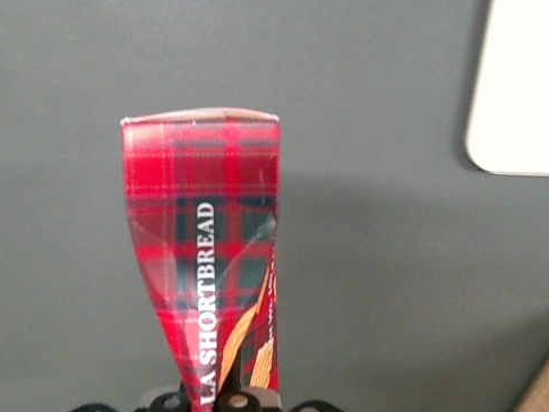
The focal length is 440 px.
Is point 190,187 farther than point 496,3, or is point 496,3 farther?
point 496,3

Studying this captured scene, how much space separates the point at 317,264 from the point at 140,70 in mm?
269

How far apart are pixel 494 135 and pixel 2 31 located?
48.7cm

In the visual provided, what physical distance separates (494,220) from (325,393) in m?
0.279

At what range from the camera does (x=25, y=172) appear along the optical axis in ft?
1.395

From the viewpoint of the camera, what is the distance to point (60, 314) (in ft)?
1.542

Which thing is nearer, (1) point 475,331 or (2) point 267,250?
(2) point 267,250

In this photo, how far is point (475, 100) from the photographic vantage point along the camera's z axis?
17.88 inches

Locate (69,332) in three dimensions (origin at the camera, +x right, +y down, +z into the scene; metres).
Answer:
(-0.233, 0.143, 0.477)

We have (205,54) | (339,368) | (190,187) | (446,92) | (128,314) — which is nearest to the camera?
(190,187)

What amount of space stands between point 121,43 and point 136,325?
297 mm

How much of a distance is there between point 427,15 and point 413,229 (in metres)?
0.213

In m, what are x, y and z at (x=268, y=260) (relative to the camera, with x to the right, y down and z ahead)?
(-0.002, 0.015, 0.117)

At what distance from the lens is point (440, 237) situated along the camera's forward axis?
49.1 cm

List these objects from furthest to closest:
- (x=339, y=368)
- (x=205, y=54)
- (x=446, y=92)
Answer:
1. (x=339, y=368)
2. (x=446, y=92)
3. (x=205, y=54)

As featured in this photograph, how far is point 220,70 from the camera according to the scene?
0.421m

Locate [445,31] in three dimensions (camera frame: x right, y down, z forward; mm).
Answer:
(161, -166, 433)

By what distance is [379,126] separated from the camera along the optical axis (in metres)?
0.451

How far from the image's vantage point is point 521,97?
0.458 meters

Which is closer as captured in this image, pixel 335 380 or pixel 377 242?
pixel 377 242

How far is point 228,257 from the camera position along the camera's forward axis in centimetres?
11.2

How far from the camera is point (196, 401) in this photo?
0.113 metres

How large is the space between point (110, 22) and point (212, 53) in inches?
3.82
